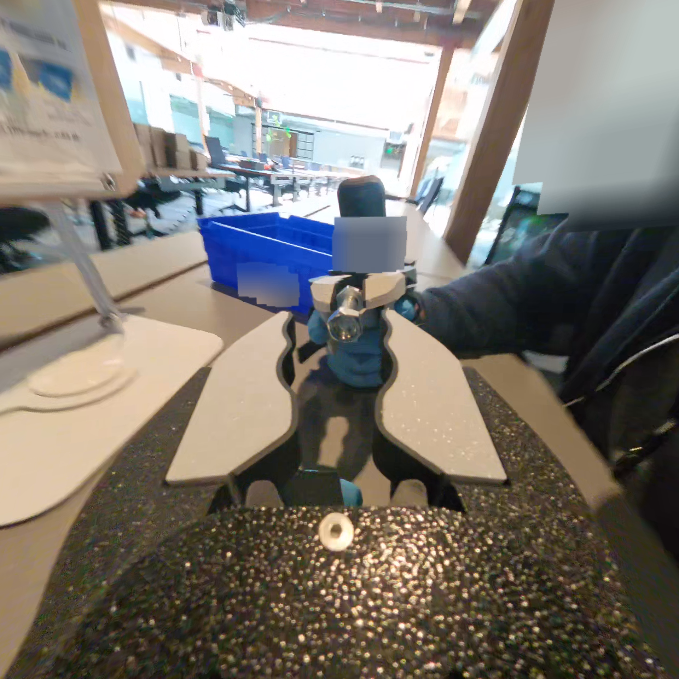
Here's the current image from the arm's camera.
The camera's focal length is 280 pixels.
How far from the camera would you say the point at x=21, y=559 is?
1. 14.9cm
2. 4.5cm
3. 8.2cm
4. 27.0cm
1. 14.9cm
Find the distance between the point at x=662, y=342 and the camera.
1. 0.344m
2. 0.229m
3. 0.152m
2. 0.229m
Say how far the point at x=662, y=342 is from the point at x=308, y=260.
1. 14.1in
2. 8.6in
1. 14.1in
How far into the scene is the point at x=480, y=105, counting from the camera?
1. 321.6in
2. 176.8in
2. 176.8in
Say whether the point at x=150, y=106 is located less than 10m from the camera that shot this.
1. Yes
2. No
1. Yes
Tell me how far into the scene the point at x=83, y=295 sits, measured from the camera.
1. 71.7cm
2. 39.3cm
2. 39.3cm
